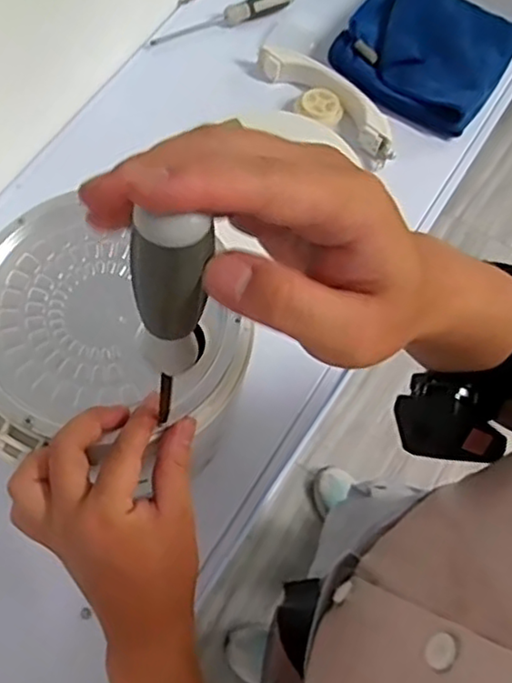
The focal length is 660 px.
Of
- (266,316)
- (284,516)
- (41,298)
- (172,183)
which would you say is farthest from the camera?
(284,516)

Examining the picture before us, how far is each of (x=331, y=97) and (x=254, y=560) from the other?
106.4 centimetres

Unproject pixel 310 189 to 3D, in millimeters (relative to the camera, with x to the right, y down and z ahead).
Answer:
(17, -52, 223)

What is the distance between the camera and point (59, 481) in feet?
1.219

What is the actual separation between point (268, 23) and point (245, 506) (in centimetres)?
101.7

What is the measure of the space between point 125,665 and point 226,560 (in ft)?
3.695

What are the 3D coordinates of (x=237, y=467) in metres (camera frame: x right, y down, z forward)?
(-0.053, 0.278, 1.496)

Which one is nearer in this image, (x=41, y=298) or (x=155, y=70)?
(x=41, y=298)

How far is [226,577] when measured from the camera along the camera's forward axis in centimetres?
145.6

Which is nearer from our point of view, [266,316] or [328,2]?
[266,316]

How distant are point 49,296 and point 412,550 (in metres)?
0.277

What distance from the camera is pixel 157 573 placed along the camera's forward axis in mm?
365

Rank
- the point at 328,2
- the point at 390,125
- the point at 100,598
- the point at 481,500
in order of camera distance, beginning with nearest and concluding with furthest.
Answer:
the point at 481,500 < the point at 100,598 < the point at 390,125 < the point at 328,2

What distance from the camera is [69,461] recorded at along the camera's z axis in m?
0.376

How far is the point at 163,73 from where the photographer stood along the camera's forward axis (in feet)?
2.596

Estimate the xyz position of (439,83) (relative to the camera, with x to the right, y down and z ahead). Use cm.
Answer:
(20.2, -29.7, 77.3)

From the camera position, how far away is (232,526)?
1.476 m

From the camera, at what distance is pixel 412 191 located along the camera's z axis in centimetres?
80.8

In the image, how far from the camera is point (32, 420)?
0.394 metres

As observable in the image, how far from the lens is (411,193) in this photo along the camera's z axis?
0.811m

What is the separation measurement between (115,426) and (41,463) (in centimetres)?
4.9

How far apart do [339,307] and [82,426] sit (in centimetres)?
20.7

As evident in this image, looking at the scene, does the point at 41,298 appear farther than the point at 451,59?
No
